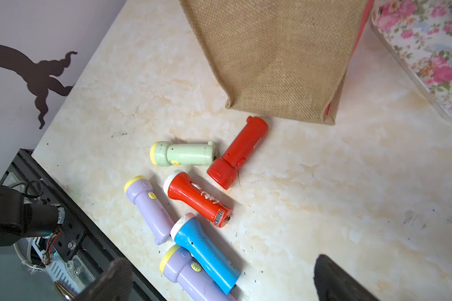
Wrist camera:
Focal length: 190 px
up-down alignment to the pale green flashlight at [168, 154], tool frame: 5 cm down.
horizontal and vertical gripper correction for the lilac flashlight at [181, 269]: 6 cm to the left, then 17 cm down.
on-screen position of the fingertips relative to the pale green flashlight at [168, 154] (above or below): Below.
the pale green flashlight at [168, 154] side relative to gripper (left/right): Left.
